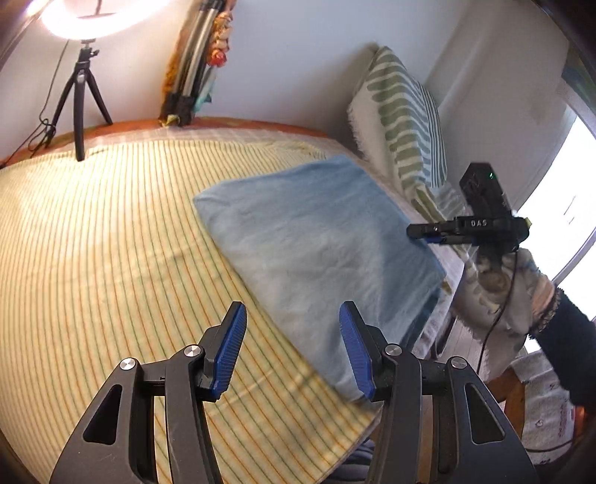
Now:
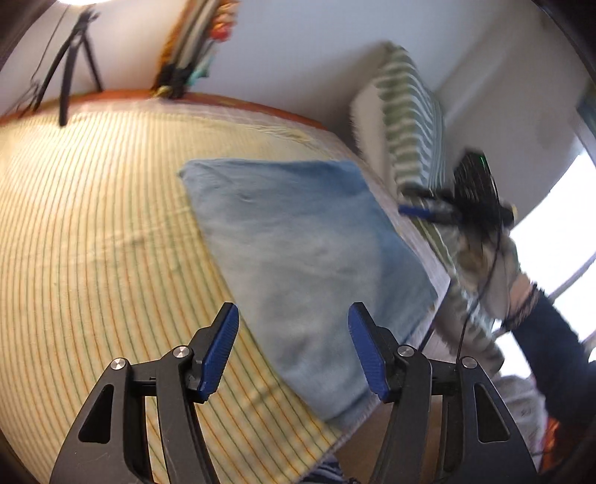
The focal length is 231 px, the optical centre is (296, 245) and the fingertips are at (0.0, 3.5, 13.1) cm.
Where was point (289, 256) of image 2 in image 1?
[295, 259]
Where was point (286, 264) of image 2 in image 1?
[293, 267]
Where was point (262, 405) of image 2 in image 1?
[307, 388]
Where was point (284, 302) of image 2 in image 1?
[297, 302]
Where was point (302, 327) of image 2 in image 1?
[315, 323]
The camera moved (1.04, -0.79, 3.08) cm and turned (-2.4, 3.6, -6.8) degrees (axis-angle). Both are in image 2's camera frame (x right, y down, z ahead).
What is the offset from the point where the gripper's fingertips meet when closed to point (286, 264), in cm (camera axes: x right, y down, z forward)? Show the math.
Same point in image 1: (293, 267)
Lens distortion: small
With the camera's turn undone = (293, 267) rotated by (2.4, -3.6, 6.8) degrees = (277, 256)
Shift in x = 277 - 286 = -9 px, too small to triangulate
Estimated depth ~ 21.1 cm
Right of the camera = (x - centre x) * depth / focal length = (286 - 296) * 21.1 / 231 = -0.9 cm
Down from the camera = (y - centre y) * depth / focal length = (264 - 245) * 21.1 / 231 = 1.7 cm
Offset = (right, down, depth) - fingertips = (-0.9, 1.7, 21.1) - (0.0, 3.5, 13.1) = (-0.9, -1.8, 8.0) cm
Between the fingers? no
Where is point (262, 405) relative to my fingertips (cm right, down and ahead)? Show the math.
Same point in image 1: (307, 388)
Lens distortion: too large to triangulate
Estimated depth ~ 14.4 cm
Right of the camera ~ -2.6 cm
Down from the camera ~ 12.2 cm
Offset = (right, down, depth) - fingertips = (-2.6, 12.2, 14.4) - (0.0, 3.5, 13.1) = (-2.6, 8.7, 1.3) cm
Between the fingers? no
